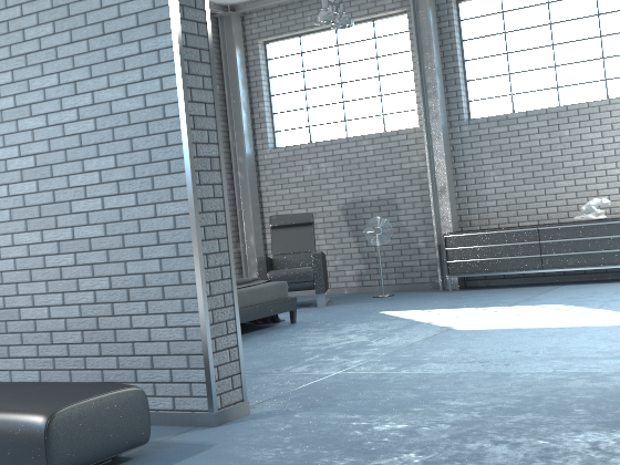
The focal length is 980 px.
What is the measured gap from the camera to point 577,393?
196 inches

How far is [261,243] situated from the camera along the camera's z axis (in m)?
13.3

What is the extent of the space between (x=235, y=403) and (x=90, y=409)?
3.74 ft

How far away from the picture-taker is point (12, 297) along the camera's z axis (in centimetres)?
565

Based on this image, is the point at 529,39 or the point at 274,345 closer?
the point at 274,345

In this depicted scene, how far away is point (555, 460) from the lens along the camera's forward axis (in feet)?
12.4

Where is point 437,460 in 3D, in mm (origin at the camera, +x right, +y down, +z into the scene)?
(502, 895, 3930)

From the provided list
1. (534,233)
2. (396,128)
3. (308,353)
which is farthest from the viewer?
(396,128)

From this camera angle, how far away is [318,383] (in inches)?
236

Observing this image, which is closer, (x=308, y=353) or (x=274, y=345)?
(x=308, y=353)

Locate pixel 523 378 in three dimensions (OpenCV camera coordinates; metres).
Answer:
(1.18, 0.81, 5.55)

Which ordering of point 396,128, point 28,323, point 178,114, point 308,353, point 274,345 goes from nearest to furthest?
point 178,114
point 28,323
point 308,353
point 274,345
point 396,128

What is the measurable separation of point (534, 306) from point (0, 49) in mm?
5540

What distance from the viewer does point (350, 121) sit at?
12875 mm

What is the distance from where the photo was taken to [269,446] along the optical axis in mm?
4433

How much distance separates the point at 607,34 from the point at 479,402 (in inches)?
291

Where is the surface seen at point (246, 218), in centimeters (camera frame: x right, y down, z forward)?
(-86, -19, 1328)

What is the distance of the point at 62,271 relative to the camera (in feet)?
17.9

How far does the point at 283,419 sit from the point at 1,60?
2.61 m

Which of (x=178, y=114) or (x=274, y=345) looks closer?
(x=178, y=114)

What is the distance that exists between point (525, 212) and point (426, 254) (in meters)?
1.35

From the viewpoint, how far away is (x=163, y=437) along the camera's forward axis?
4836 millimetres

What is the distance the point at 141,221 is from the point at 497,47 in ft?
25.3
